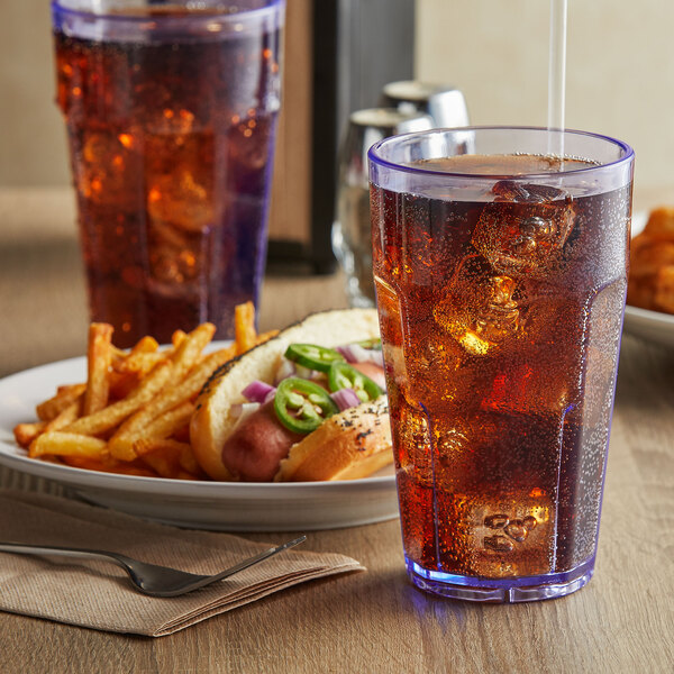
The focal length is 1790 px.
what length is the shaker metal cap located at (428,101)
around 4.4 cm
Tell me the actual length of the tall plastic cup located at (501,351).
It's 14.7 cm long.
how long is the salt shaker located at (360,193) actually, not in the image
Probably 9.7 cm.
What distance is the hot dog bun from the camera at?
The hot dog bun sits about 62.1 cm away.
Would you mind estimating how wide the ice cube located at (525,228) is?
I'd estimate 3.0 cm.
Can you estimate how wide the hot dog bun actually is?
6.9 cm or so.
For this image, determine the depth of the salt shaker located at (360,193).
The salt shaker located at (360,193) sits about 86.5 cm away.
